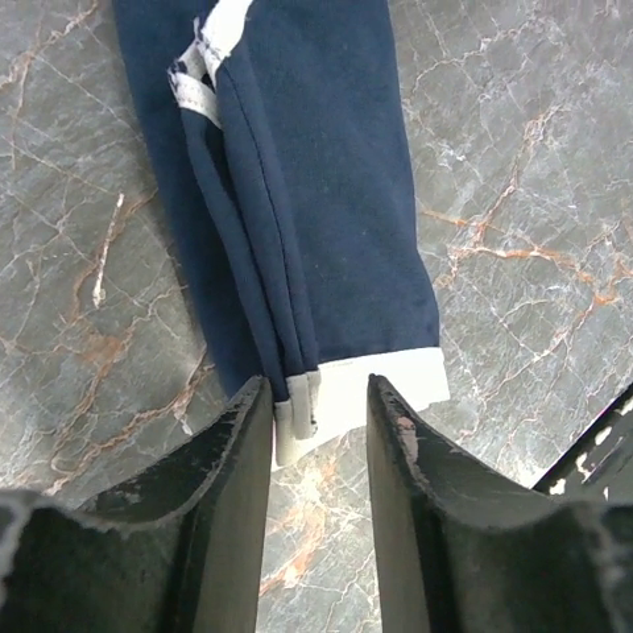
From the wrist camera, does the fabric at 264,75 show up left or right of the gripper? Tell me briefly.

Left, no doubt.

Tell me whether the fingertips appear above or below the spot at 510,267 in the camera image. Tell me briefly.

The fingertips appear below the spot at 510,267 in the camera image.

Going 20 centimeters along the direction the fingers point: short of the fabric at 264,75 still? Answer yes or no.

No

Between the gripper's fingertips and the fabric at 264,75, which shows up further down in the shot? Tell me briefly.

In the shot, the gripper's fingertips appear further down.

